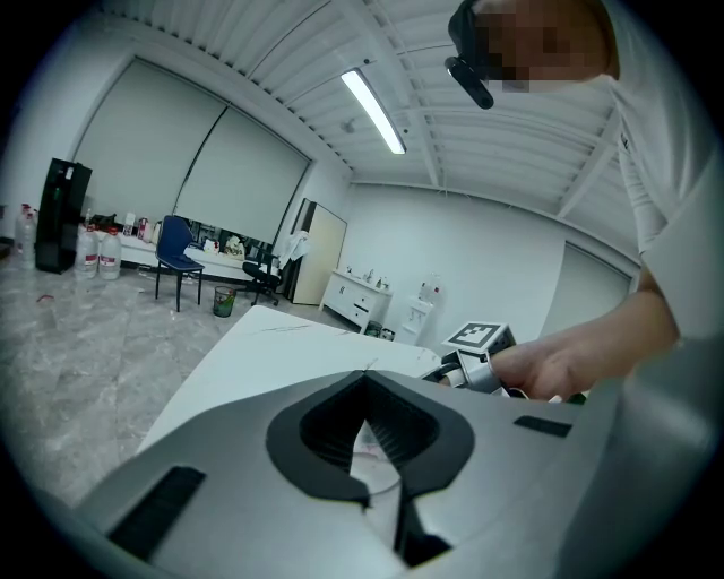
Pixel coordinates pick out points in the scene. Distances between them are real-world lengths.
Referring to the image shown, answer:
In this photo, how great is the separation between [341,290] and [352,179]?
270.5 cm

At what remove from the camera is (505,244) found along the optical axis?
2.18 meters

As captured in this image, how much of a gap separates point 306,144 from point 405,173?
2.01 m

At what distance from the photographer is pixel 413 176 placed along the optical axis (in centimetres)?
287.4

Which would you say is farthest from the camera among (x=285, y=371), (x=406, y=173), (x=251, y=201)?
(x=406, y=173)

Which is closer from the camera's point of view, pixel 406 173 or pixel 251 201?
pixel 251 201

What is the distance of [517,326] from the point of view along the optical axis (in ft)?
6.58

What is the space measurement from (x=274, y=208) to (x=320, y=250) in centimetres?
122.6

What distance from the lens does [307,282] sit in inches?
123.75

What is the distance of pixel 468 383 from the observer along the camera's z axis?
0.16m

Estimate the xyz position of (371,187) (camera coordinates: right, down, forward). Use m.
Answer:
(0.205, -2.299, 3.524)

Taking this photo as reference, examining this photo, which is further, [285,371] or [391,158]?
[391,158]

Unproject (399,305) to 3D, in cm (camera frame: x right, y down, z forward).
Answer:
(66.1, 30.8, 296.5)

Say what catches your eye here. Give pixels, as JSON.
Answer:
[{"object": "long tube lamp", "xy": [373, 110]}]

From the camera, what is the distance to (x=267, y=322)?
17.06 inches

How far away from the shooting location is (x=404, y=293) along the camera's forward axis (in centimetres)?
295.5

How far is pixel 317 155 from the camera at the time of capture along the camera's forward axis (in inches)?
112.27

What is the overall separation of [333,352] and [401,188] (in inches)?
143.05
